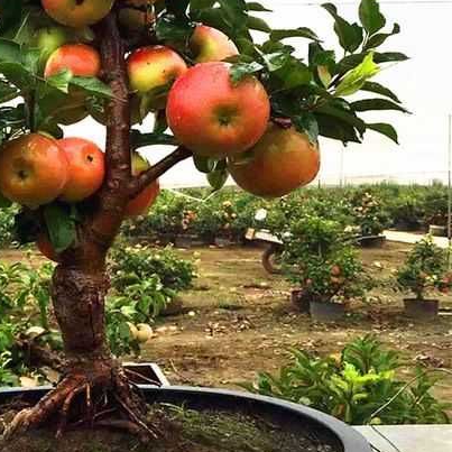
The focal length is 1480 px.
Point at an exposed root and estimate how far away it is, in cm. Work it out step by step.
Pixel: (89, 404)
Edge pixels: (14, 417), (143, 399)
Apparent span = sqrt((143 - 14)^2 + (417 - 399)^2) = 130 px
Actual span: about 11.0 cm
Distance = focal length * actual span / apparent span = 1480 * 11.0 / 130 = 125.2 cm
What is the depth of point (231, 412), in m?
1.379
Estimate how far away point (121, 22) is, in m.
1.268
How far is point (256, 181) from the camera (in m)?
1.200
